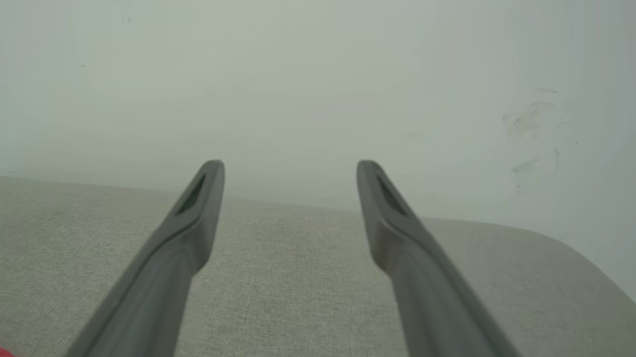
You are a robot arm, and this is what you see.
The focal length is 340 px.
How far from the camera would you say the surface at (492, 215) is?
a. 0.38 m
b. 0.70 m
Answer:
b.
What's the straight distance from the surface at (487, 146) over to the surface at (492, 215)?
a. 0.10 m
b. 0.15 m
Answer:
b.
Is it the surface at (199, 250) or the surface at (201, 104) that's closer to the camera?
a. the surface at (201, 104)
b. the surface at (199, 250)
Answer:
b.
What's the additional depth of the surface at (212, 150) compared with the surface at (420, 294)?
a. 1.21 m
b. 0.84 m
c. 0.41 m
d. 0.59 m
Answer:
d.
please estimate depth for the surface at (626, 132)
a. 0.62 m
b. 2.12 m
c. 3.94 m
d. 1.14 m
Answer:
a.
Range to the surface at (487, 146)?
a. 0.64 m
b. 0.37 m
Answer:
a.
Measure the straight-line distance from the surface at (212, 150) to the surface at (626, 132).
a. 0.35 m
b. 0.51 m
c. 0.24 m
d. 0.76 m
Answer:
d.
